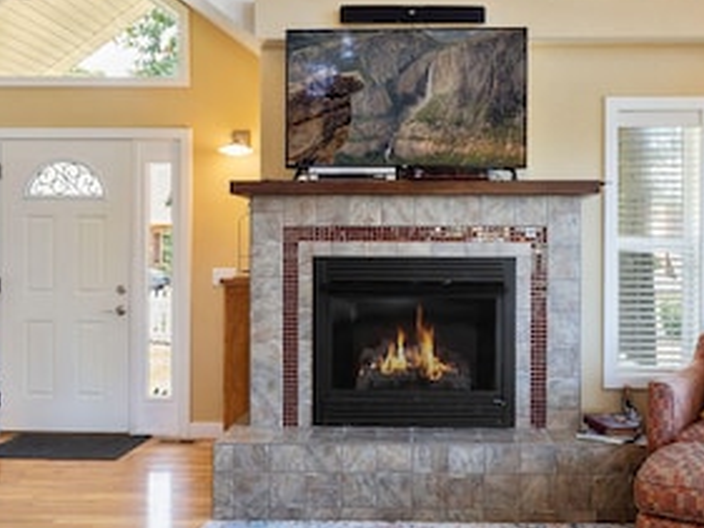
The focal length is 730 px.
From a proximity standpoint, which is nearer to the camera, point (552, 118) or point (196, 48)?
point (552, 118)

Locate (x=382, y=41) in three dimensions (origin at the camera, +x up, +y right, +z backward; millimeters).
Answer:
(1131, 164, -3707)

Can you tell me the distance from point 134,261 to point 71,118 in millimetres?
1042

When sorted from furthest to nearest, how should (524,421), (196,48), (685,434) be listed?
(196,48) > (524,421) > (685,434)

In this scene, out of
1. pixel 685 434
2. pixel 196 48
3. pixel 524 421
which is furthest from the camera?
pixel 196 48

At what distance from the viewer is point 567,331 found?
362 cm

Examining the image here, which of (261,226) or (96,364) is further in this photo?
(96,364)

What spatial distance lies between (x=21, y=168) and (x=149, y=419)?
1.88 m

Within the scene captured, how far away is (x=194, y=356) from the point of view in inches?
196

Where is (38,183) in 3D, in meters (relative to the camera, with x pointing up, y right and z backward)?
(0.54, -2.07, -5.10)

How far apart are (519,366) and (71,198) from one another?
320 cm

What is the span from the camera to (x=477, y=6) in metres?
3.74

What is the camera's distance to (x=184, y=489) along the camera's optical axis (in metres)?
3.90

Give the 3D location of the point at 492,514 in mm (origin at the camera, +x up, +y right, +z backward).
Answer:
(-1140, 648, -3308)

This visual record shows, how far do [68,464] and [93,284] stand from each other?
123cm

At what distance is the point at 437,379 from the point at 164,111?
2619 mm

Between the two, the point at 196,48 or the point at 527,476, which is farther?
the point at 196,48

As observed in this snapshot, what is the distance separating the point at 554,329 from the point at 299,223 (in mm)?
1397

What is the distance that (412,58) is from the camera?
3.68m

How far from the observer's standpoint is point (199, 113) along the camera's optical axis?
4.94m

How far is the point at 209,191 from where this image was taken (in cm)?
493

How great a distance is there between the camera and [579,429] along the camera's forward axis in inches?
138

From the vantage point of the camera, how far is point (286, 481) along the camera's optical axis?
341 cm
